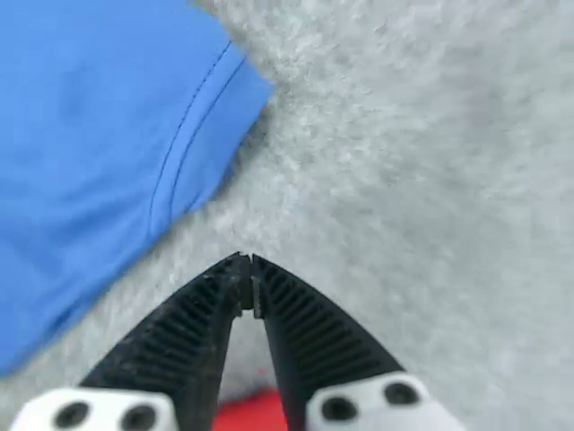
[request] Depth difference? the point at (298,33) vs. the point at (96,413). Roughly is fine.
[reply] approx. 10 centimetres
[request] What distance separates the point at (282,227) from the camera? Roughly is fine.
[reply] approx. 19 centimetres
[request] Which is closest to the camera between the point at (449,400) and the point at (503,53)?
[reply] the point at (503,53)
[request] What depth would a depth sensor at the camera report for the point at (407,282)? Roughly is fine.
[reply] approx. 22 centimetres
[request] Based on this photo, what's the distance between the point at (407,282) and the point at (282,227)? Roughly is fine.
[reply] approx. 8 centimetres
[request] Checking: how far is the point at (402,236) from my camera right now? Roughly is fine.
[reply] approx. 21 centimetres
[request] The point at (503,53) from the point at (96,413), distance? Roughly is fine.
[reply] approx. 21 centimetres
